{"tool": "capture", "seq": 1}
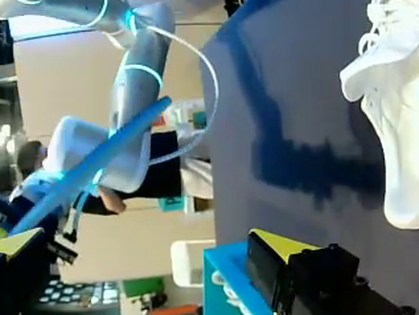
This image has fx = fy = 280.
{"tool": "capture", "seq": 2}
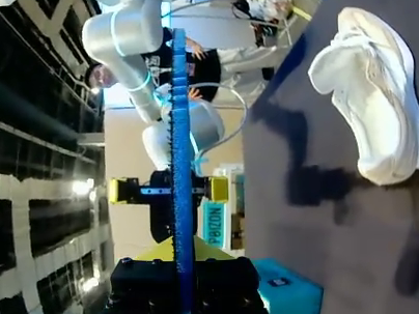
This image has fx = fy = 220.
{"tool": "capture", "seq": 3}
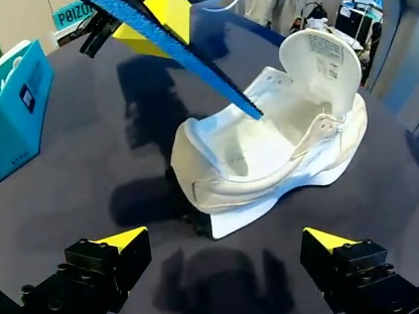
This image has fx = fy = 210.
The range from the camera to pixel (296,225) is 0.22 m.
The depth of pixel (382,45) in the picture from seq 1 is 0.16 m.
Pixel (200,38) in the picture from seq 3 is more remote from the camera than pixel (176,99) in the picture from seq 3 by 0.14 m.
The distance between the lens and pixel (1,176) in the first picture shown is 5.65 m.
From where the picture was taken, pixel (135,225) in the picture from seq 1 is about 2.52 m away.
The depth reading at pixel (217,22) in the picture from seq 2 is 2.49 m.
